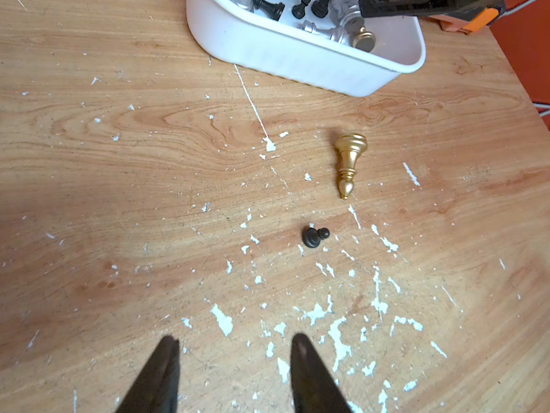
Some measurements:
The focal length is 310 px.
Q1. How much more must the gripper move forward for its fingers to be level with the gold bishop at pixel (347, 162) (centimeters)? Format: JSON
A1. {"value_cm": 20.0}

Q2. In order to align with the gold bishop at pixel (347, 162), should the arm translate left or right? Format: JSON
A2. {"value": "right"}

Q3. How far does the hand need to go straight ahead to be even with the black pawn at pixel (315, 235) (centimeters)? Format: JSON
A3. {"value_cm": 14.0}

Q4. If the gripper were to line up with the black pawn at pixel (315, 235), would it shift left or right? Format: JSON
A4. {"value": "right"}

